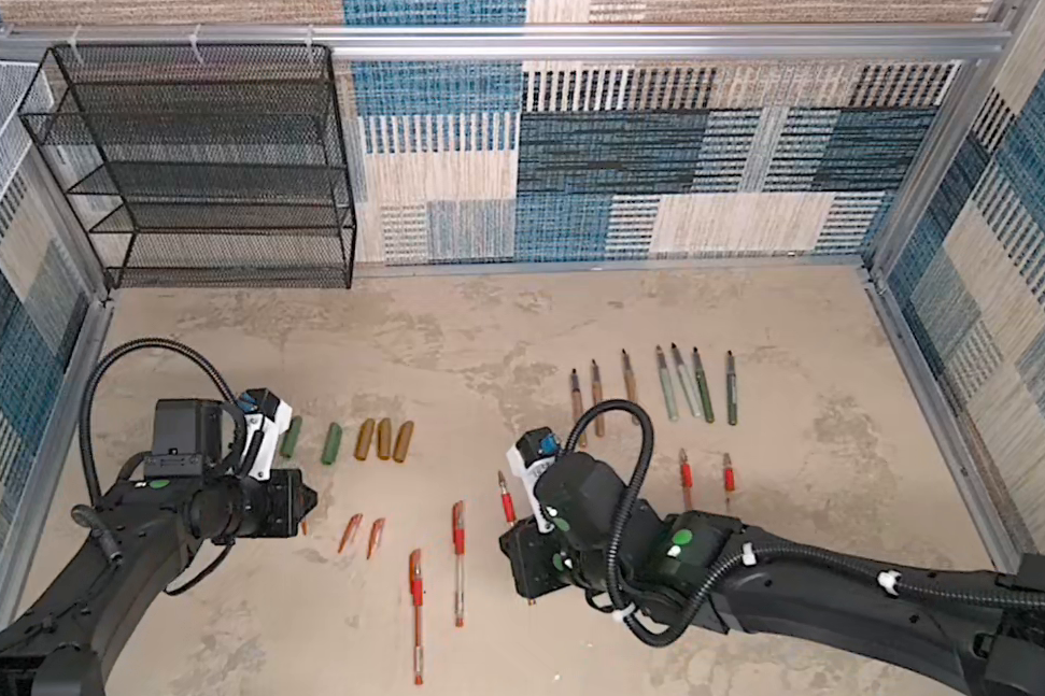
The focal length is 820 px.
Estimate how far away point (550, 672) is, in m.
0.853
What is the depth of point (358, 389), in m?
1.091
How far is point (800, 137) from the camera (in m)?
1.107
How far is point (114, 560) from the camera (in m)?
0.550
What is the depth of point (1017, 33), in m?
0.938
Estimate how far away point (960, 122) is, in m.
1.052
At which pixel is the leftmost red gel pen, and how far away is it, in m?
(418, 586), 0.910 m
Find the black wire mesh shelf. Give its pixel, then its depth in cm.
(188, 166), 111.2 cm
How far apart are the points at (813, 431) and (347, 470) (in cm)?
59.3
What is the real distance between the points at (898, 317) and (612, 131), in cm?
52.1
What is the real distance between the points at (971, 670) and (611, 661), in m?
0.449
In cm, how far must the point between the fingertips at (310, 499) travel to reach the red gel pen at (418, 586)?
15.5
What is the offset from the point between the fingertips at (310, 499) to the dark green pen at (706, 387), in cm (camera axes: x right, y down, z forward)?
49.0, -11.4, 18.5
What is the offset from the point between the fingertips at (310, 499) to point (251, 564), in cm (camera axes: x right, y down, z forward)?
-7.6, 8.3, 4.5
